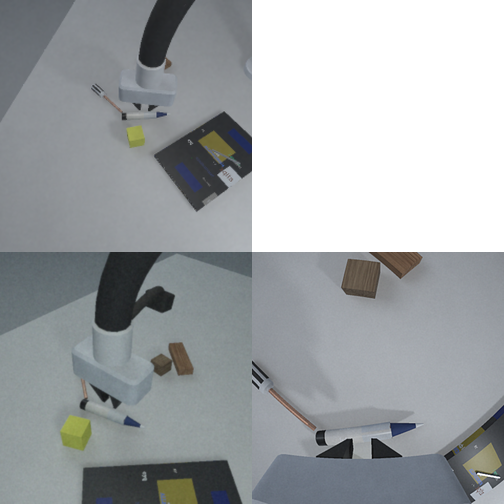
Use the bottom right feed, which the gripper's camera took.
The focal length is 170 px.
* **left-right and up-down from the tool axis to the driver bit at <488, 474>:** 18 cm to the right and 9 cm down.
